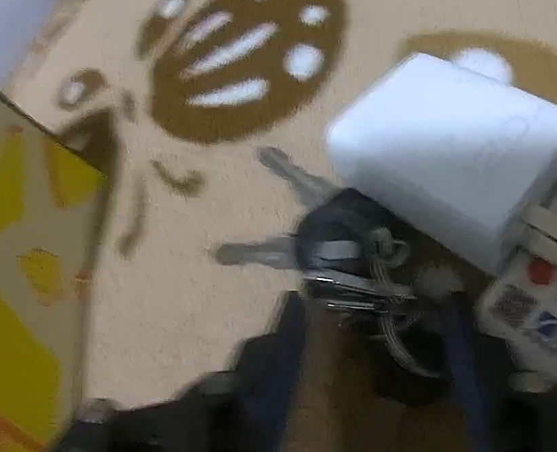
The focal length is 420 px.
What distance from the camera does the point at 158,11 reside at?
252 mm

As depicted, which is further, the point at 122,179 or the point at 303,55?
the point at 122,179

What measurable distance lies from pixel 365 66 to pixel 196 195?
89 mm

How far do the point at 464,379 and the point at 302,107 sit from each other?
0.122 meters

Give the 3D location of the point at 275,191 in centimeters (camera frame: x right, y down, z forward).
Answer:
(-0.1, -1.3, 15.9)

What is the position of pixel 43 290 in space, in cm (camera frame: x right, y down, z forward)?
(-10.8, 3.0, 16.8)

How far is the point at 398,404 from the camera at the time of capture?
0.378 ft

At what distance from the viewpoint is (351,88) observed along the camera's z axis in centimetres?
15.8

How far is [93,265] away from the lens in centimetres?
19.7

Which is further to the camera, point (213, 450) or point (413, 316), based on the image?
point (413, 316)

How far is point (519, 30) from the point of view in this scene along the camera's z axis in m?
0.134

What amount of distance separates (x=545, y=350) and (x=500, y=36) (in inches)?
4.77

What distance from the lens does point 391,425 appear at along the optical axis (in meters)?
0.114

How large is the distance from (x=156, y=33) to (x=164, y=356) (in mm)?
191

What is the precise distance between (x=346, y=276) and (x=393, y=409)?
4.4cm

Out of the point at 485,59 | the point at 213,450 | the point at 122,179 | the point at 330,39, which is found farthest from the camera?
the point at 122,179

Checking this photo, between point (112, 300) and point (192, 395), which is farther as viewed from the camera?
point (112, 300)

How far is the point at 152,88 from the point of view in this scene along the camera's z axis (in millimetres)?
219

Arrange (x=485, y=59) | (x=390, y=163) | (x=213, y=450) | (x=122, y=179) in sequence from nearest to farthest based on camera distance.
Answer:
(x=213, y=450), (x=390, y=163), (x=485, y=59), (x=122, y=179)

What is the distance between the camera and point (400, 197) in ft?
0.366

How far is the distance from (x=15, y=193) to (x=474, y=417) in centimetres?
18.4

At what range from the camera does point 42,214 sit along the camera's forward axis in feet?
0.566

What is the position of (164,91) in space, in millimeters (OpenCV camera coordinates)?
(-64, -70, 213)
